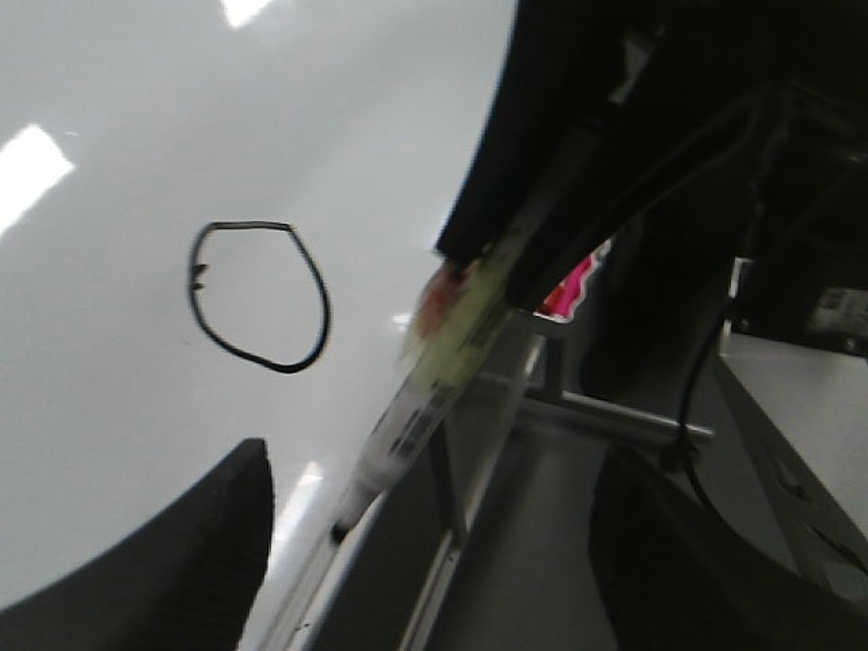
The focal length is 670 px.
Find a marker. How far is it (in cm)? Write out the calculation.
Pixel: (453, 356)
Endpoints: (410, 371), (455, 399)
Apparent size = √((455 − 410)² + (399 − 371)²) = 53 px
Physical size ≈ 1.5 cm
Distance from the camera = focal length × physical size ÷ apparent size = 670 × 1.5 ÷ 53 = 19.0 cm
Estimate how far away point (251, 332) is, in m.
0.319
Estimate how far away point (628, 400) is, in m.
1.271
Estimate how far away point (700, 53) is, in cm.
13.5
